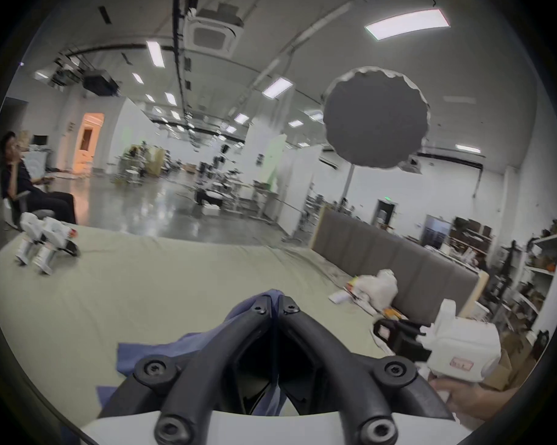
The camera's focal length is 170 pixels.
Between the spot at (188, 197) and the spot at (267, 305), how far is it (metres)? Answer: 4.83 m.
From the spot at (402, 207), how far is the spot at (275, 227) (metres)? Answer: 6.49 m.
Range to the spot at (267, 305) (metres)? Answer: 0.09 m.
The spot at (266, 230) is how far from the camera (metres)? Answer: 3.38 m.
